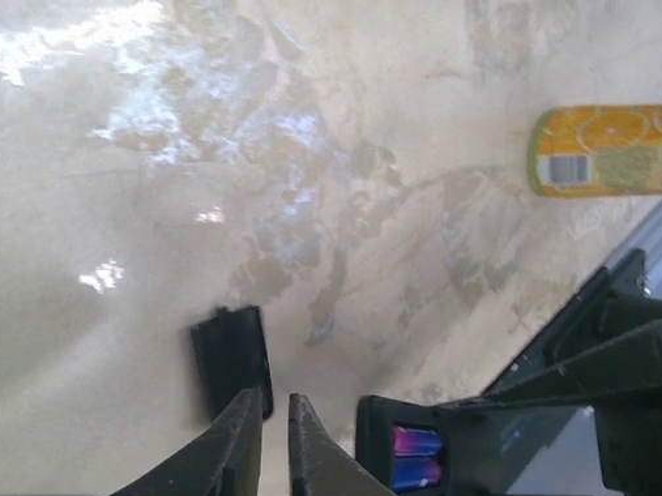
Would a 50 cm advance of the TCP along its approach vector fall short of the bottle located at (646, 149)? (yes/no)
No
Tell me the sideways distance I'd have to cover to line up with the bottle located at (646, 149). (in cm) Roughly is fine.
22 right
